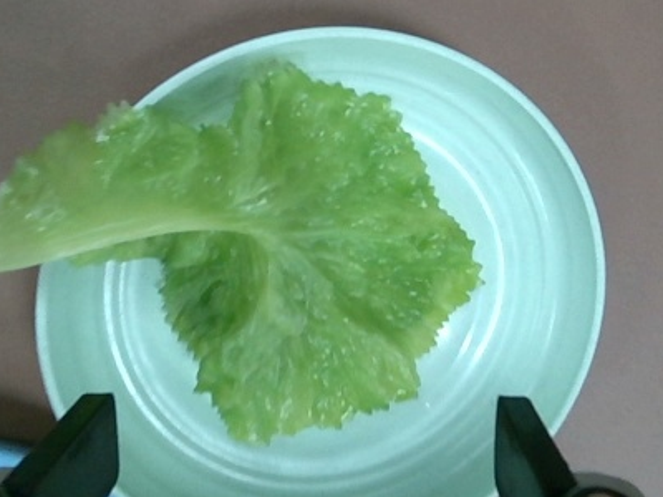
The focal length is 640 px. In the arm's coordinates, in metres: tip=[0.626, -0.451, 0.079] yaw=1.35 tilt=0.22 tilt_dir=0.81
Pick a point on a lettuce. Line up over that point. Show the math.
Lettuce: at (292, 267)
Going straight down, the gripper lands at: (283, 338)
Gap right in the image ≈ 0.004 m
Gap up in the image ≈ 0.023 m
Image right, in the arm's axes = (cos(yaw), sin(yaw)) = (cos(1.35), sin(1.35)) = (0.219, 0.976)
Image up, in the arm's axes = (-sin(yaw), cos(yaw)) = (-0.976, 0.219)
Move = gap right × image right + gap up × image up = 0.004 × (0.219, 0.976) + 0.023 × (-0.976, 0.219) = (-0.022, 0.009) m
New position = tip + move = (0.626, -0.451) + (-0.022, 0.009) = (0.604, -0.442) m
Length of the move = √((-0.022)² + 0.009²) = 0.024 m
Lined up before the move (within 0.02 m)? 0.024 ≥ 0.02, so no
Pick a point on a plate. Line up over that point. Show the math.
Plate: at (539, 217)
Going straight down, the gripper lands at: (283, 338)
Gap right in the image ≈ 0.097 m
Gap up in the image ≈ 0.033 m
Image right, in the arm's axes = (cos(yaw), sin(yaw)) = (cos(1.35), sin(1.35)) = (0.219, 0.976)
Image up, in the arm's axes = (-sin(yaw), cos(yaw)) = (-0.976, 0.219)
Move = gap right × image right + gap up × image up = 0.097 × (0.219, 0.976) + 0.033 × (-0.976, 0.219) = (-0.011, 0.102) m
New position = tip + move = (0.626, -0.451) + (-0.011, 0.102) = (0.615, -0.349) m
Length of the move = √((-0.011)² + 0.102²) = 0.103 m
Lined up before the move (within 0.02 m)? 0.103 ≥ 0.02, so no
